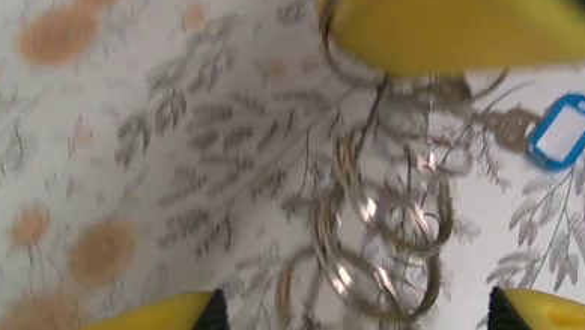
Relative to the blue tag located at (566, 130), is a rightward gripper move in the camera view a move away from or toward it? Toward.
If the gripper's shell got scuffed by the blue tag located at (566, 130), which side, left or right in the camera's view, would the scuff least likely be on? Left.
